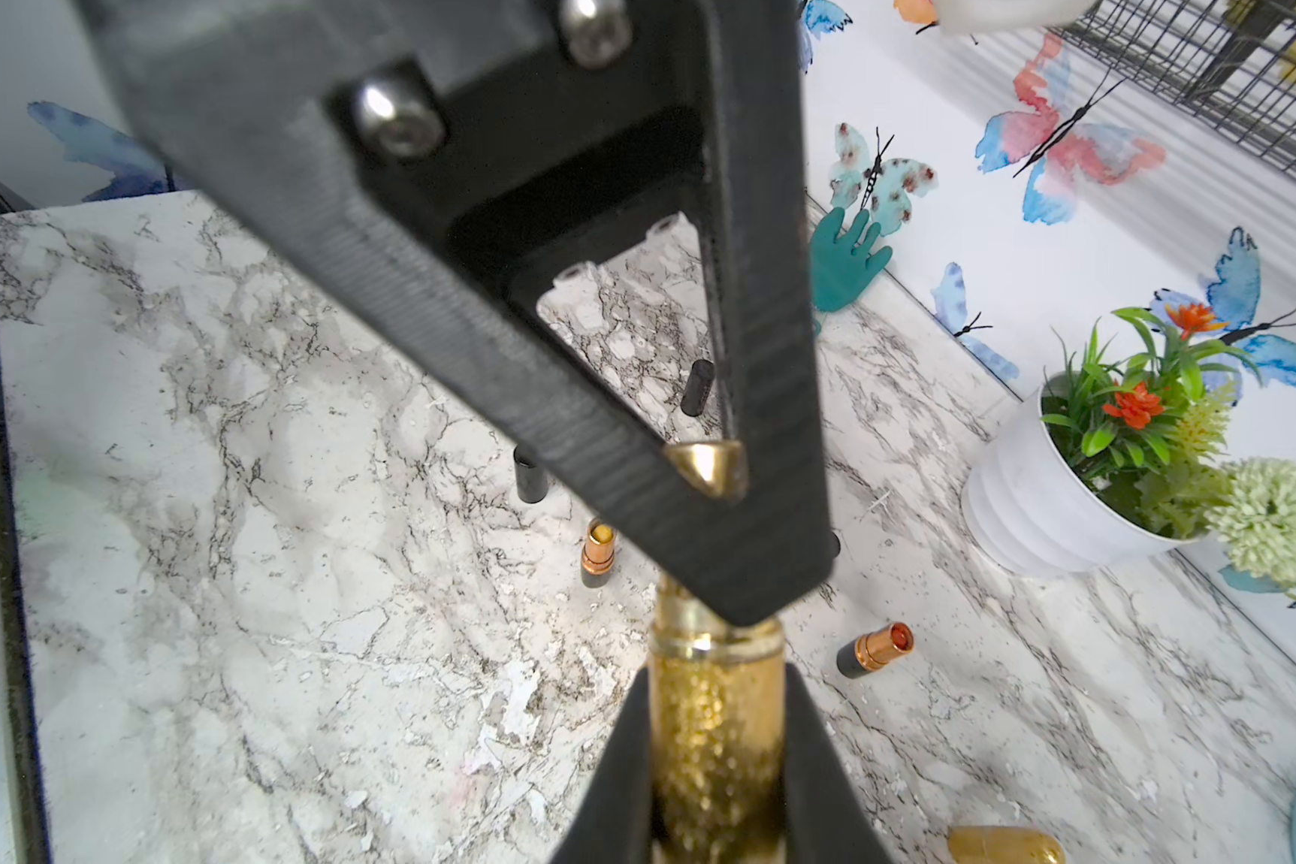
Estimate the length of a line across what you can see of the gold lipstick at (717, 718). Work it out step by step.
Physical span: about 1.9 cm
Edges: (650, 719), (784, 718)
Apparent span = sqrt((784 - 650)^2 + (719 - 718)^2) = 134 px
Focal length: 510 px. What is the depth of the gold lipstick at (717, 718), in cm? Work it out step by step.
Distance from the camera = focal length * physical span / apparent span = 510 * 1.9 / 134 = 7.2 cm
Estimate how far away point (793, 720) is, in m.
0.078
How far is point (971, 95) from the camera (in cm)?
50.9
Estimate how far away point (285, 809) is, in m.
0.234
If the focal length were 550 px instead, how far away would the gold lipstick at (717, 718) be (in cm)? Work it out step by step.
Distance from the camera = focal length * physical span / apparent span = 550 * 1.9 / 134 = 7.8 cm
